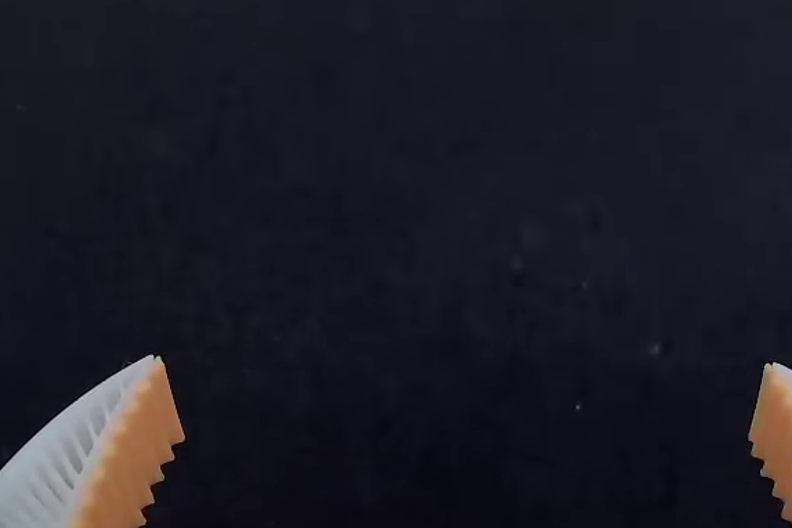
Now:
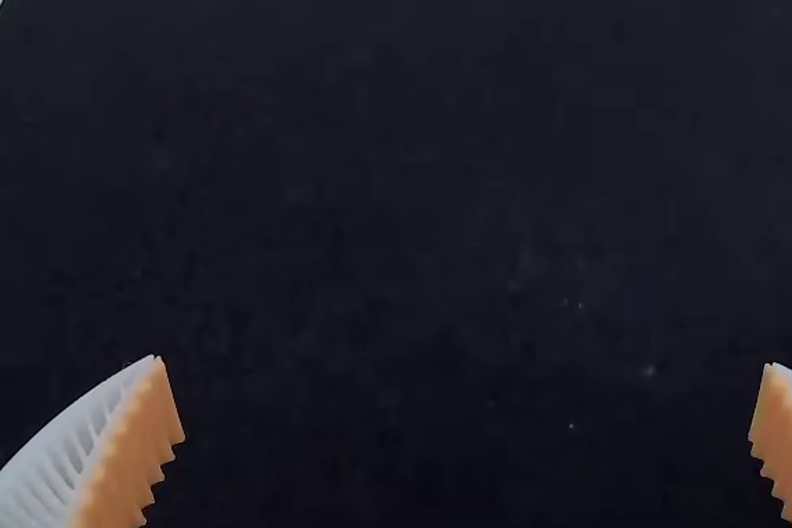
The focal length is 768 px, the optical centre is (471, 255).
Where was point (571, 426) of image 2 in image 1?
[577, 407]
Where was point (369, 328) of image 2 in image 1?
[370, 312]
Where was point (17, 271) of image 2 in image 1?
[15, 265]
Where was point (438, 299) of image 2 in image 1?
[440, 280]
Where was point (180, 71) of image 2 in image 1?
[174, 49]
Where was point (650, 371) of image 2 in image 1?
[656, 349]
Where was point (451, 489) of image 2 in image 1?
[455, 478]
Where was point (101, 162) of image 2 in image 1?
[96, 148]
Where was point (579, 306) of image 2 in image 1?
[584, 284]
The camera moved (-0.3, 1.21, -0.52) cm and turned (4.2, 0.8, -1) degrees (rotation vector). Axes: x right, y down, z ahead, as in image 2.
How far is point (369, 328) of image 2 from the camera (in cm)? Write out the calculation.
Match in image 1: (370, 312)
Lens distortion: small
Without the rotation = (370, 312) rotated by (-4.2, -0.8, 1) degrees = (357, 367)
Disparity in y = 367 - 328 = 39 px
Pixels from centre = 367 - 255 = 112 px
Depth = (focal length * move down - pixels from centre * move ahead) / disparity = (768 * 1.21 - 112 * (-0.52)) / 39 = (929.28 - (-58.24)) / 39 = 987.52 / 39 = 25.3 cm
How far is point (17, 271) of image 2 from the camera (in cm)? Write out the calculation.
Match in image 1: (15, 265)
Lens distortion: too large to triangulate
Depth: about 23.7 cm
